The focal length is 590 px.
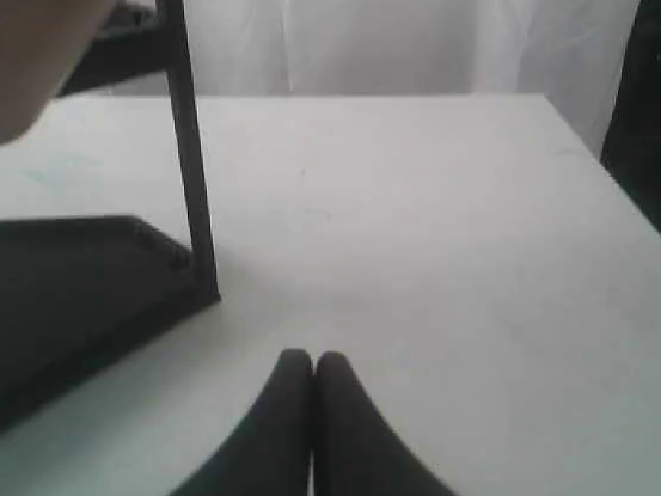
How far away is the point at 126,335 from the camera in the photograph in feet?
1.17

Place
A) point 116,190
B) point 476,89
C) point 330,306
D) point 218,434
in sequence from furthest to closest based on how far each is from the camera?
point 476,89
point 116,190
point 330,306
point 218,434

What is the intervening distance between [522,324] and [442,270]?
0.07 m

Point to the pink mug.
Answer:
(4,48)

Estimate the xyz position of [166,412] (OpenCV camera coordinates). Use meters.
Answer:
(-0.088, 0.089, 0.318)

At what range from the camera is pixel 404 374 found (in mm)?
337

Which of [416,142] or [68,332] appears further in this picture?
[416,142]

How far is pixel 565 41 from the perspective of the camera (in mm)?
723

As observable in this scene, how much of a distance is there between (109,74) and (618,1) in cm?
62.6

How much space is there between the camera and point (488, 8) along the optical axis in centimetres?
72.2

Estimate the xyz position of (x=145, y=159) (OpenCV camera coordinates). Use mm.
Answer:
(-185, -89, 584)

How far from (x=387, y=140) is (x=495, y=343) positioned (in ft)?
0.99

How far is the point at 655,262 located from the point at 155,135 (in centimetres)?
48.3

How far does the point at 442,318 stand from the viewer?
377 mm

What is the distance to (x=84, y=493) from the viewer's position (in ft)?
0.92

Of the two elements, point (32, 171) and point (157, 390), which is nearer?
point (157, 390)

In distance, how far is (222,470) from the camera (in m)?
0.07

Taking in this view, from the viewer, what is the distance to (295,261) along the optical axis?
0.43 m
